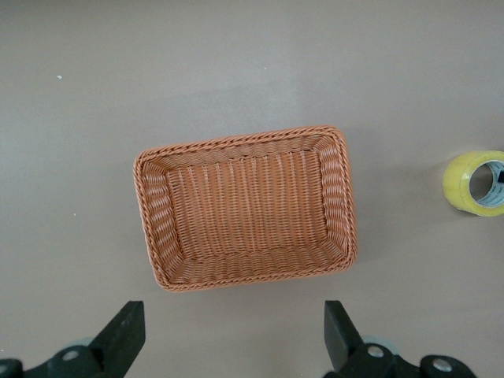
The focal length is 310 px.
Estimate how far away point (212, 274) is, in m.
0.526
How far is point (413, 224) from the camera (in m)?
0.563
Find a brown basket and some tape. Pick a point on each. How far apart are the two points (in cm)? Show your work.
Brown basket: at (254, 208), depth ≈ 55.6 cm
Tape: at (459, 172), depth ≈ 51.9 cm
Difference across the image ≈ 35.6 cm
Depth difference = 55.6 - 51.9 = 3.7 cm
Straight-line distance = √(difference across the image² + depth difference²) = √(35.6² + 3.7²) = 35.8 cm
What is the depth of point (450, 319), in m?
0.585
